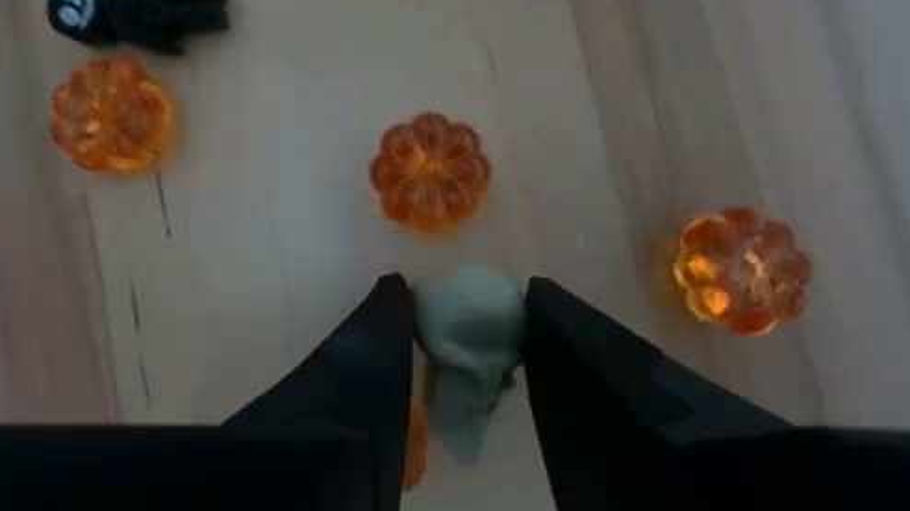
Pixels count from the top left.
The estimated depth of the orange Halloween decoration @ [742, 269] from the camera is 114 millimetres.
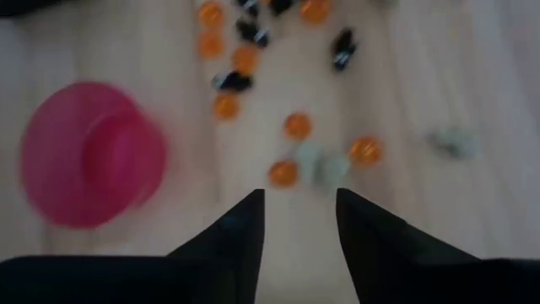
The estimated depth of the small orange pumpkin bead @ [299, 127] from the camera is 238 millimetres.
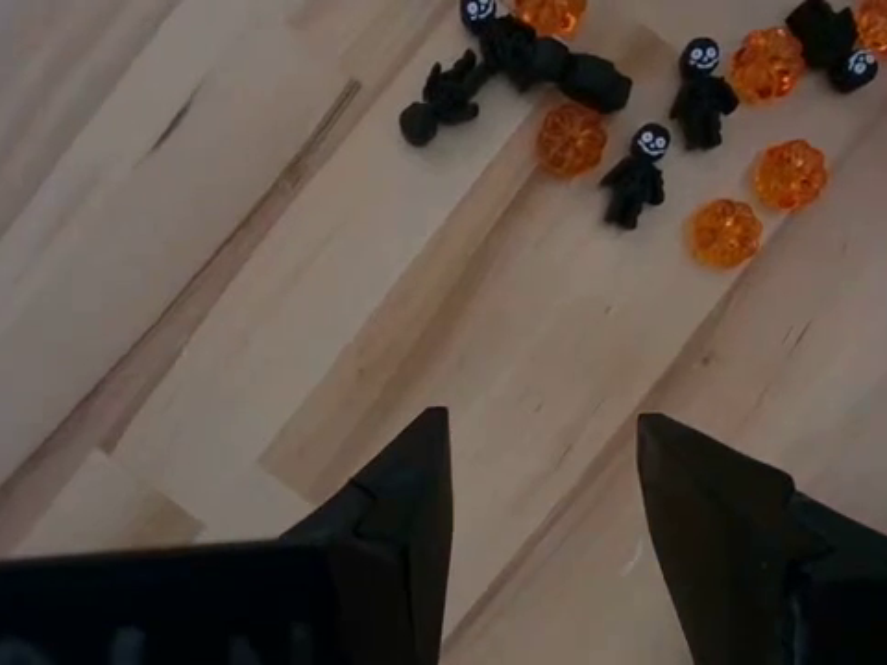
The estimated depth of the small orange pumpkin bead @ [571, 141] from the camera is 199 millimetres.
